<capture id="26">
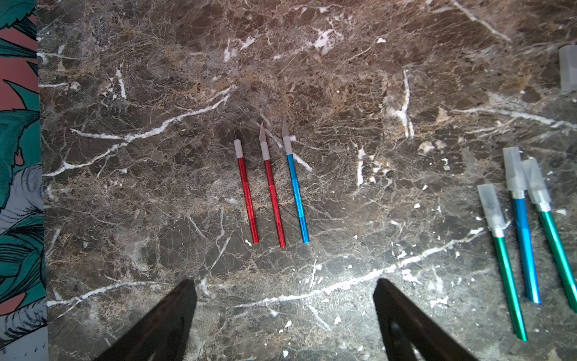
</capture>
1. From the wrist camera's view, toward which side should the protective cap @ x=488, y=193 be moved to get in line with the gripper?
left
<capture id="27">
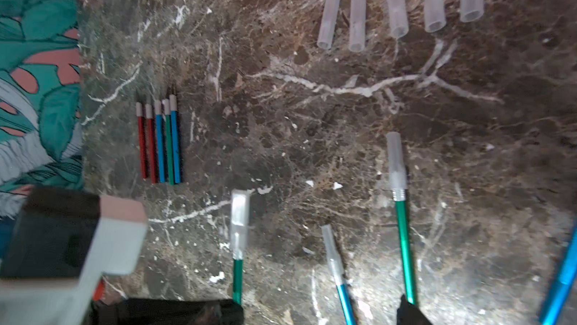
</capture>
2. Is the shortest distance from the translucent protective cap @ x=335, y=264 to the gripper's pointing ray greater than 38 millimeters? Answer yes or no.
yes
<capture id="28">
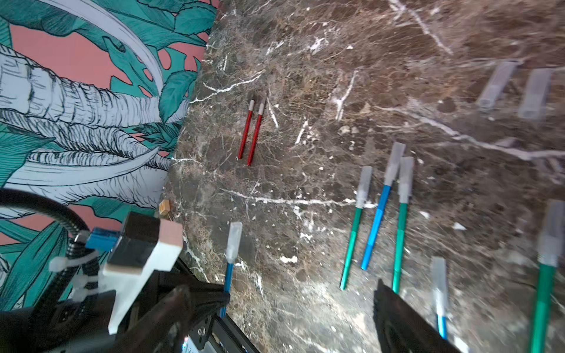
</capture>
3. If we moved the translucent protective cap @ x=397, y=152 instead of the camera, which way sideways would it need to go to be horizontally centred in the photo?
left
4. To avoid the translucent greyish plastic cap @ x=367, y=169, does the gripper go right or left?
left
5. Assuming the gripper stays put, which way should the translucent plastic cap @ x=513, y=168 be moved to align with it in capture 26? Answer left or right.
left
